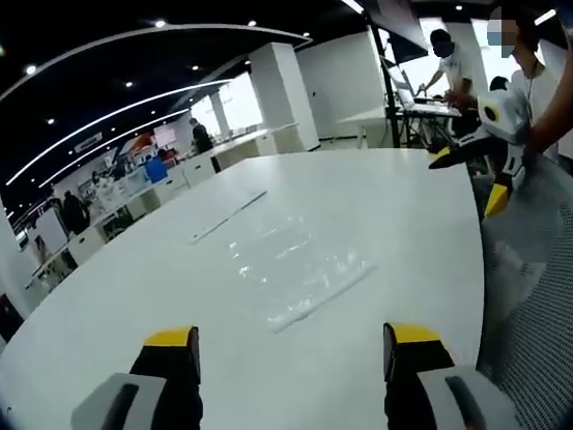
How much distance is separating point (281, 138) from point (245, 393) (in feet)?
14.140

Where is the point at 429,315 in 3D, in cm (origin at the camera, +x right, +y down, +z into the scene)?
(16.5, 11.4, 19.4)

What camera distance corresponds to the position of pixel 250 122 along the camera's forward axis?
5.349m

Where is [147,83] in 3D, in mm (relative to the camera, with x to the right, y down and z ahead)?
(-3101, -2989, 3518)

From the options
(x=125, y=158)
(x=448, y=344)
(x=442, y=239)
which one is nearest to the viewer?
(x=448, y=344)

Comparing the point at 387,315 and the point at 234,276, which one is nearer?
the point at 387,315

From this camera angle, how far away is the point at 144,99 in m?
4.104

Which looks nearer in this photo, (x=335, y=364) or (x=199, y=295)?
(x=335, y=364)

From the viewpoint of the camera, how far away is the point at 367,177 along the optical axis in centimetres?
59.2

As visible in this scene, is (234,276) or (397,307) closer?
(397,307)

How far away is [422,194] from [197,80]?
613.9 centimetres

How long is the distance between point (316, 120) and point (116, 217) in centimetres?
487.6

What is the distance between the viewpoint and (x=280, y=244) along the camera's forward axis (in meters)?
0.415

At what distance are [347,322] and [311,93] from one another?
533.2 centimetres

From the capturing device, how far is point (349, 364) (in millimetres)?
180

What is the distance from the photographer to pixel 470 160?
25.7cm

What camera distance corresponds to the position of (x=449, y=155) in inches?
10.86

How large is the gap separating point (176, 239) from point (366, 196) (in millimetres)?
523

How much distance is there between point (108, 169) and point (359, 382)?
6977mm

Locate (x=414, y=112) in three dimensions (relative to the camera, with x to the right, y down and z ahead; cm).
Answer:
(52.3, -42.9, 71.7)

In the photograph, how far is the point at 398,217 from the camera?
383 millimetres

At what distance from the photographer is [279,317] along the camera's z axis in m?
0.263

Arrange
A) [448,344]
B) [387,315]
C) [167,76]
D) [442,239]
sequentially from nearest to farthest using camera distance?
[448,344]
[387,315]
[442,239]
[167,76]
